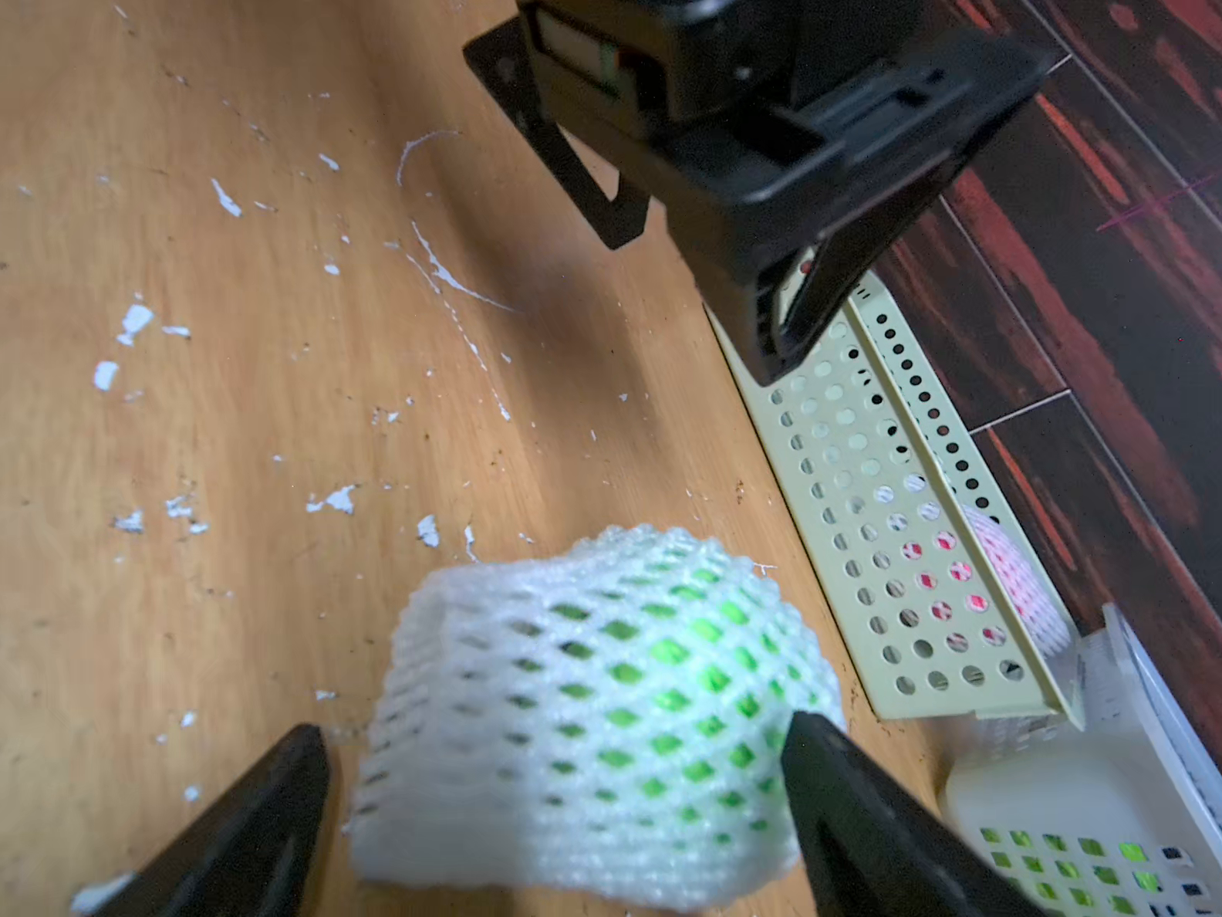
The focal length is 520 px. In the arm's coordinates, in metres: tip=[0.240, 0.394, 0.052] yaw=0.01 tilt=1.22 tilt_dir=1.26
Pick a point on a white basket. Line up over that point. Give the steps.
White basket: at (1102, 813)
Spot straight below the gripper: (550, 746)
Offset right in the picture ≈ 0.300 m
Offset up in the picture ≈ 0.001 m
Picture right, in the arm's axes = (cos(yaw), sin(yaw)) = (cos(0.01), sin(0.01)) = (1.000, 0.010)
Picture up, in the arm's axes = (-sin(yaw), cos(yaw)) = (-0.010, 1.000)
Move = offset right × picture right + offset up × picture up = 0.300 × (1.000, 0.010) + 0.001 × (-0.010, 1.000) = (0.300, 0.004) m
Goal = tip + move = (0.240, 0.394) + (0.300, 0.004) = (0.540, 0.398) m
Length of the move = √(0.300² + 0.004²) = 0.300 m
Lined up before the move (within 0.02 m)? 0.300 ≥ 0.02, so no
